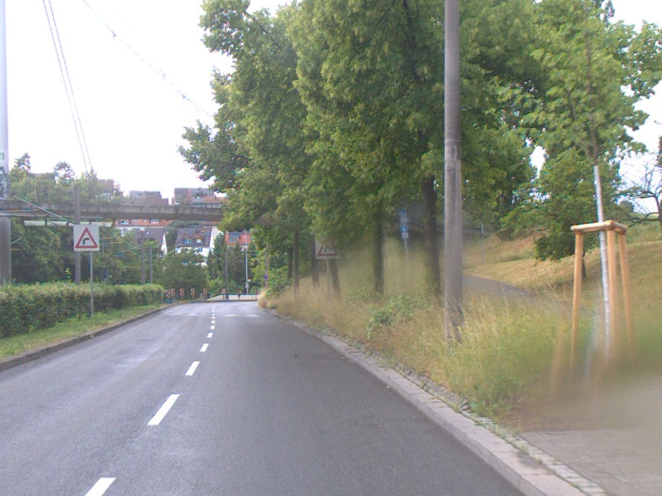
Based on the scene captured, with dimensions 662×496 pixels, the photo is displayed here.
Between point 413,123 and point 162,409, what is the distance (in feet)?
25.8

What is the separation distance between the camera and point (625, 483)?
692 cm

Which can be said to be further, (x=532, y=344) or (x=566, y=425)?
(x=532, y=344)

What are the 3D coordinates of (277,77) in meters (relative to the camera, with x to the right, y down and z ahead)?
(-1.57, -4.81, 29.05)

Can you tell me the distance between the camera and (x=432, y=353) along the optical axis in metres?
15.2

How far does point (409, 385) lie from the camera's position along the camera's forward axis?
14.2 metres

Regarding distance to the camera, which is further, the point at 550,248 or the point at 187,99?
the point at 187,99

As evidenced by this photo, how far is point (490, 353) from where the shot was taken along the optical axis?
1268cm

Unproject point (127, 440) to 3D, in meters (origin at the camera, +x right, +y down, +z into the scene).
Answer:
(-1.99, 1.80, 9.47)

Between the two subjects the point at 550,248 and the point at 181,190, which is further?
the point at 181,190

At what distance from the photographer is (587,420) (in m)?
9.86

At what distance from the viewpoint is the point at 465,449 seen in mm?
9234

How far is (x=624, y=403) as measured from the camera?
1029cm

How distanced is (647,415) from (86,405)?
6.76 metres

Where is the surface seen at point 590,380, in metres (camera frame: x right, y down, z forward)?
(3.15, 1.54, 11.83)

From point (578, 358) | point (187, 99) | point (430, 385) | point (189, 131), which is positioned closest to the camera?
point (578, 358)

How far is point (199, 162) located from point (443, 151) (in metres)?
27.0

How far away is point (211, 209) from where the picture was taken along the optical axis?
53.7m

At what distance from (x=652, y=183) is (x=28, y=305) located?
75.4 ft

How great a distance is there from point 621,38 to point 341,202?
1967cm

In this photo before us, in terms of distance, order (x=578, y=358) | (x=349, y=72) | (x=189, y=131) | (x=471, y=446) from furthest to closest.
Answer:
(x=189, y=131) → (x=349, y=72) → (x=578, y=358) → (x=471, y=446)

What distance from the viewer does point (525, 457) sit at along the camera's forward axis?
8133 millimetres

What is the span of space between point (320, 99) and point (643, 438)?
12846mm
